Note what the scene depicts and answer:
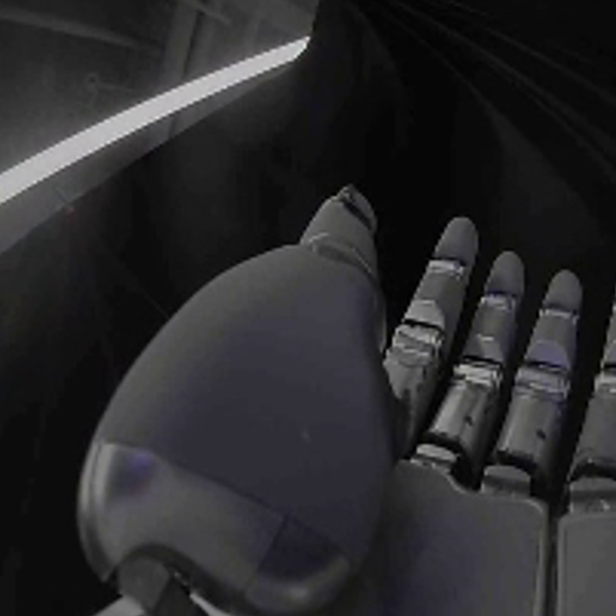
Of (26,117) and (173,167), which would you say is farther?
(26,117)

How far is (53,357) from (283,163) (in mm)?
738

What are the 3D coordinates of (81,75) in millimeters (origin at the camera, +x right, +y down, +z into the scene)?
(-1249, -957, 1943)

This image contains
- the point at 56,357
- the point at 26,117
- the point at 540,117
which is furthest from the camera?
the point at 26,117

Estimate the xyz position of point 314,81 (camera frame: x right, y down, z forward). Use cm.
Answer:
(1.6, -56.0, 122.2)

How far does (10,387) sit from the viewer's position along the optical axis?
23.94 inches

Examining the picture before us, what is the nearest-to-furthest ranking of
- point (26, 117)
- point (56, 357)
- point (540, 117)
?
point (56, 357), point (540, 117), point (26, 117)

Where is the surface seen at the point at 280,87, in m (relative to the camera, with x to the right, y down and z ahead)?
(-0.092, -0.559, 1.261)

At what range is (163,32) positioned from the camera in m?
2.193

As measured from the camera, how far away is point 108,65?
6.676 feet

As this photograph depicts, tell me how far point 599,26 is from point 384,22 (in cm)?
63.9

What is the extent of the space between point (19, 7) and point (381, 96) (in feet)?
5.767

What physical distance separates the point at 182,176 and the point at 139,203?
0.132 m

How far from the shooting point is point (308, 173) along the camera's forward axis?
1132mm

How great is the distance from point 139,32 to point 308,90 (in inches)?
57.78

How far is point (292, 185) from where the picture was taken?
113.0 cm

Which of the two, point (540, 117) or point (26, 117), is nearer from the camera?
point (540, 117)

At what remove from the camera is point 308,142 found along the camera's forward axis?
1.169m

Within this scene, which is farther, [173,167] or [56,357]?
[173,167]

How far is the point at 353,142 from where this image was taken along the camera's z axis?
1098mm

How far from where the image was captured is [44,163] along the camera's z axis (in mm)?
1293

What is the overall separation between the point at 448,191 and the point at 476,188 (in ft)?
0.217

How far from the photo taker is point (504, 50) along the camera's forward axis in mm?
976
